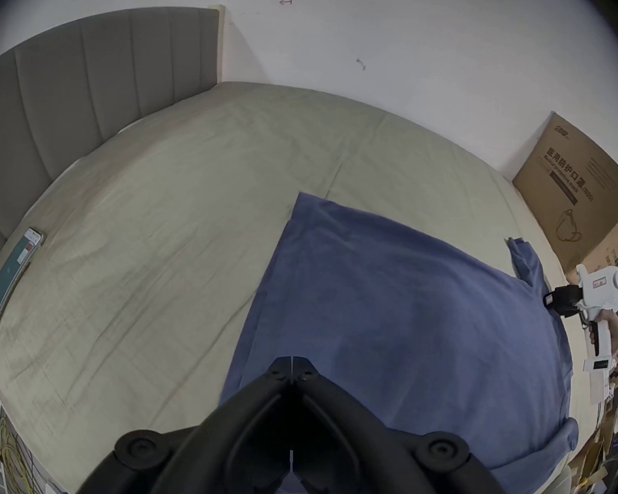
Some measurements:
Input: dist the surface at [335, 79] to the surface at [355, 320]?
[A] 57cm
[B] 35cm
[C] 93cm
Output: [C] 93cm
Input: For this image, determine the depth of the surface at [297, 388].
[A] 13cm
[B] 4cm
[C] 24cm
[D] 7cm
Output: [D] 7cm
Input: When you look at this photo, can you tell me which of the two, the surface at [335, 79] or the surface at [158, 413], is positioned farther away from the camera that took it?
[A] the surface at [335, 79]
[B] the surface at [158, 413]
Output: [A] the surface at [335, 79]
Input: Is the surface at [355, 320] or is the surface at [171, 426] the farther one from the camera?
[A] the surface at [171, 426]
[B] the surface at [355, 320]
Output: [B] the surface at [355, 320]
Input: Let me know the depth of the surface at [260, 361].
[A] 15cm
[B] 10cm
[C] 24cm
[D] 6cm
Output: [A] 15cm
